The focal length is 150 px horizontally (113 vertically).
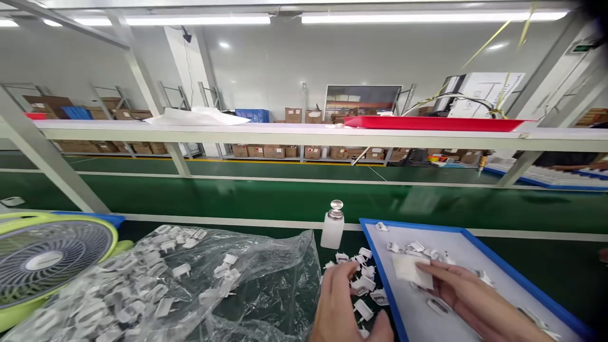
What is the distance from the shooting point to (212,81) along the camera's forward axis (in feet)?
9.540

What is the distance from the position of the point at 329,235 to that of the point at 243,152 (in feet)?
11.318

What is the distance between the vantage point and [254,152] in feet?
11.271

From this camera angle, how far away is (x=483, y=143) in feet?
1.297

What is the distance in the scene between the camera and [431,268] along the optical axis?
26.4 centimetres

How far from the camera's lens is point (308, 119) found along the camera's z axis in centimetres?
286.7

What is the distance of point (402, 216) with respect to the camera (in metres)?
1.441

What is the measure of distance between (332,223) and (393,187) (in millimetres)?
1343

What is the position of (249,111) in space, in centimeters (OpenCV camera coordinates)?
(-96.5, -144.0, 278.5)

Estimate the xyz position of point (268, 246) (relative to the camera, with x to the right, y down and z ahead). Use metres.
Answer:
(-0.089, 0.272, 0.398)

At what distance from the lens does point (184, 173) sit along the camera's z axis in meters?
0.965

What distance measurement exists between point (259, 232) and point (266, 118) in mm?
3022

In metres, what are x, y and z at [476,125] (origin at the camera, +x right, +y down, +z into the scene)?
(0.453, -0.153, 0.384)

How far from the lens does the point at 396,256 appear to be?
0.297 meters

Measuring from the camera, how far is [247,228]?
1.931ft
